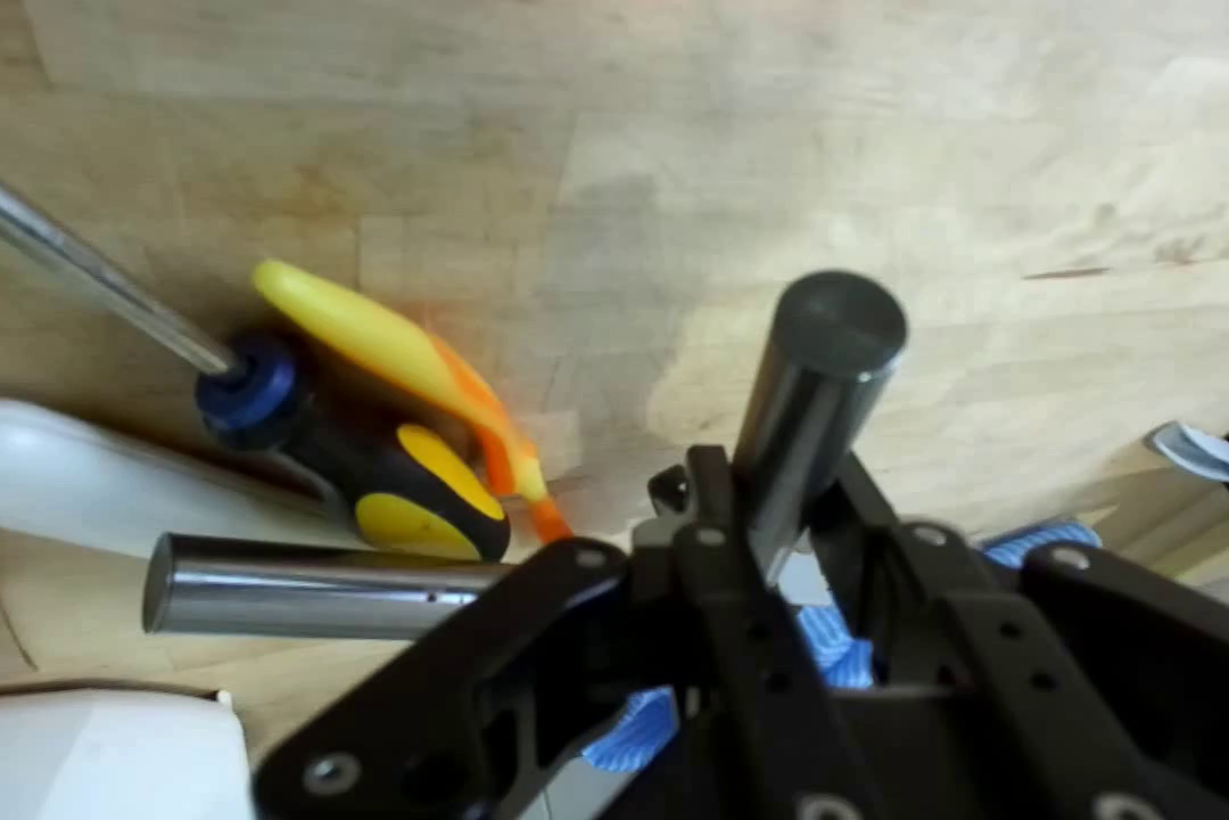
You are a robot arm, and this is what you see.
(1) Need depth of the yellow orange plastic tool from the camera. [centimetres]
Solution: about 15.9 cm
